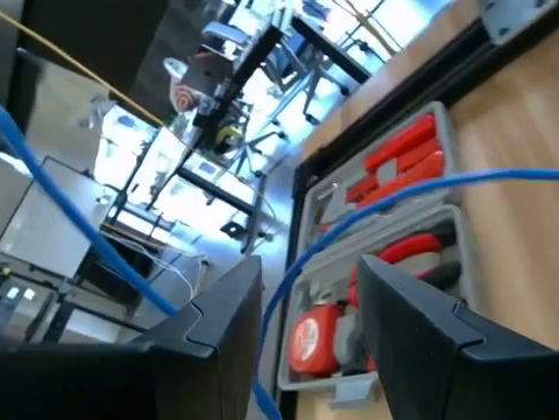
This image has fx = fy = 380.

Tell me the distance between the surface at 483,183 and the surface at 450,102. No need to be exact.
0.1 m
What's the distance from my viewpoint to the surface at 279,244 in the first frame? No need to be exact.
2.4 m
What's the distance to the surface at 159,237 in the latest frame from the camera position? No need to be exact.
4.6 m
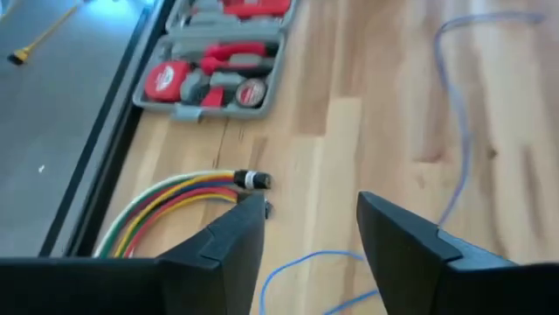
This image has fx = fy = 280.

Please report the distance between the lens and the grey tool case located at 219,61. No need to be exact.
0.4 m
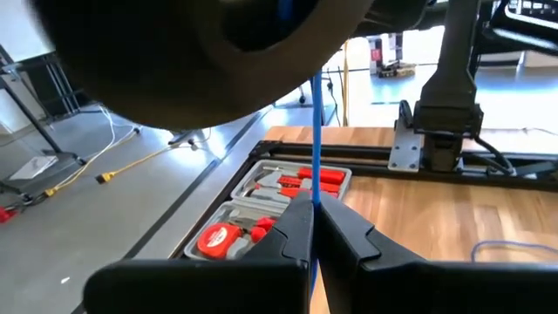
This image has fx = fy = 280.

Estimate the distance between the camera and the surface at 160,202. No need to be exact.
1.8 m
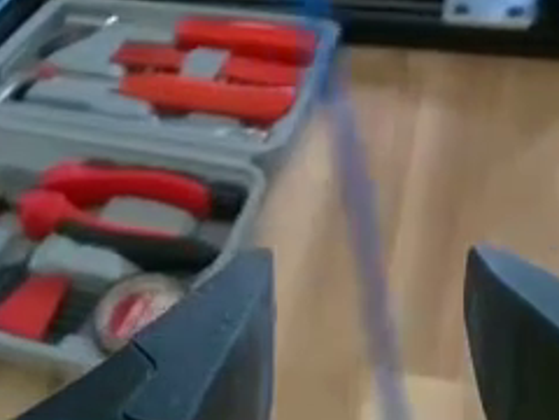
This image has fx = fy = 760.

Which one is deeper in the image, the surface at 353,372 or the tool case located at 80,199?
the tool case located at 80,199
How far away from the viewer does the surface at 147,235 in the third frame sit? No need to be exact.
1.6 m
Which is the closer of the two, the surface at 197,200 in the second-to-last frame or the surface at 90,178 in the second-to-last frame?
the surface at 197,200 in the second-to-last frame
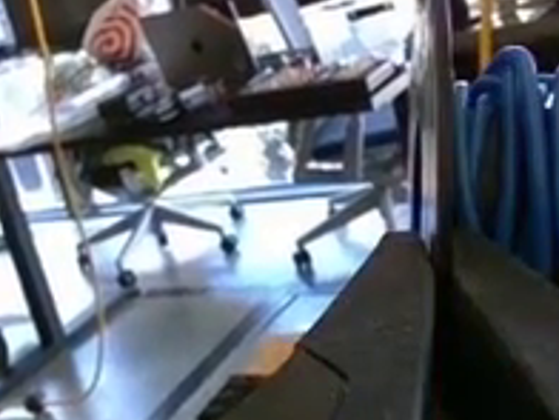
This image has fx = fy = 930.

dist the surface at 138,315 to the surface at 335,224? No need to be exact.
0.7 m
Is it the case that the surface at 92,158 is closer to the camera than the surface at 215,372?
nope
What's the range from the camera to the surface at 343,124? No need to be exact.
3.0 m
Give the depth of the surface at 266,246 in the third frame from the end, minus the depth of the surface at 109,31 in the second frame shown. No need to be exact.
-1.8 m
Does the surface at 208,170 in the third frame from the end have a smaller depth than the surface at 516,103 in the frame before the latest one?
nope
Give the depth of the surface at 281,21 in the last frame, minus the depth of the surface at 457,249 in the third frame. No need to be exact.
2.4 m
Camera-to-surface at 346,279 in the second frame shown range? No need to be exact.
0.3 m
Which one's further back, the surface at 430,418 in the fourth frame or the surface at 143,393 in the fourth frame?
the surface at 430,418 in the fourth frame
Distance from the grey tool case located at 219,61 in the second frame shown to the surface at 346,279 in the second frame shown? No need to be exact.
0.3 m
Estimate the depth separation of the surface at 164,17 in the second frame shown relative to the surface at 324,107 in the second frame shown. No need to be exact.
0.1 m
